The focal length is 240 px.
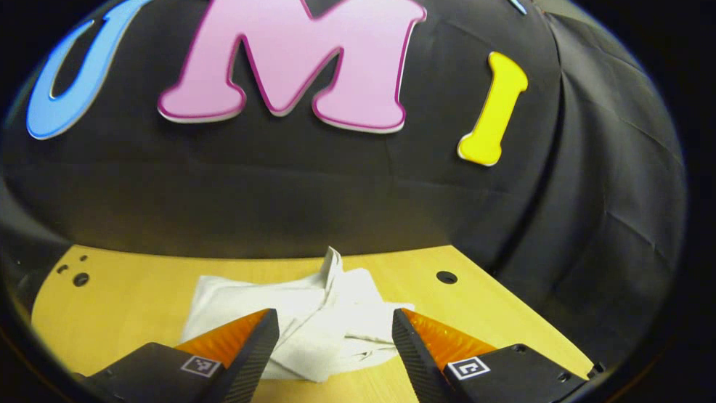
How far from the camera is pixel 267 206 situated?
34.5 cm

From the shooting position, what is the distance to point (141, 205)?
0.246 metres

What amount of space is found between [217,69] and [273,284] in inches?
15.54

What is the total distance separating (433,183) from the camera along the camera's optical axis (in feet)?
1.483

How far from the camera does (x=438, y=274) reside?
0.534 meters

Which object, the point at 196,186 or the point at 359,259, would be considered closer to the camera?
the point at 196,186

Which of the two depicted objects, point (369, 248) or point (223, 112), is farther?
point (369, 248)

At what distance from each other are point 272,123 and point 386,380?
44.5 cm

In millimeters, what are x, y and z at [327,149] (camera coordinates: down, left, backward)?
(-84, 43, -323)

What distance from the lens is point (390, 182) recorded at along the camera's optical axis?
1.330 feet

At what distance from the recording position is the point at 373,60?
269 millimetres

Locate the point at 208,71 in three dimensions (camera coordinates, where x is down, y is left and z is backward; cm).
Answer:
(-17.7, 16.9, -18.9)

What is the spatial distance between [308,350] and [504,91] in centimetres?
66.3

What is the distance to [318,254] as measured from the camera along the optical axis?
46.3 centimetres

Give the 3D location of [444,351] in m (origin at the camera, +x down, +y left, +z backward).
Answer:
(0.079, -0.043, -0.082)

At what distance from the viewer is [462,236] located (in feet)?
2.090

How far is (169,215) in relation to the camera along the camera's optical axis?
28.3 cm

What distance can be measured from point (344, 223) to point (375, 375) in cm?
30.8

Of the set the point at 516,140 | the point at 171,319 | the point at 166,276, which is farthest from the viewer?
the point at 516,140

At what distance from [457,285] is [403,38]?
0.598 meters

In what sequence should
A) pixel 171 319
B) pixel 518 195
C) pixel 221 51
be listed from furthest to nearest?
pixel 518 195 → pixel 171 319 → pixel 221 51

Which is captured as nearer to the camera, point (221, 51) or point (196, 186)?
point (221, 51)

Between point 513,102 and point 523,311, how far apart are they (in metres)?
0.603
